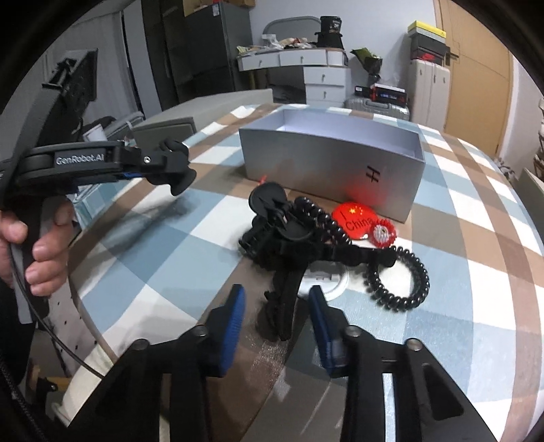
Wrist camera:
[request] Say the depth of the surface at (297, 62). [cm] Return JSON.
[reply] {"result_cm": 123.6}
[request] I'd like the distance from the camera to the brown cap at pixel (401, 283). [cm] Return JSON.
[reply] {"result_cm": null}
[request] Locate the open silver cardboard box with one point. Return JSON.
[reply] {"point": [332, 170]}
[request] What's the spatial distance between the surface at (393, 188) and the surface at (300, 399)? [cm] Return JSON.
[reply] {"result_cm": 16.9}
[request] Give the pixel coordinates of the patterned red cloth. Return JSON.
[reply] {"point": null}
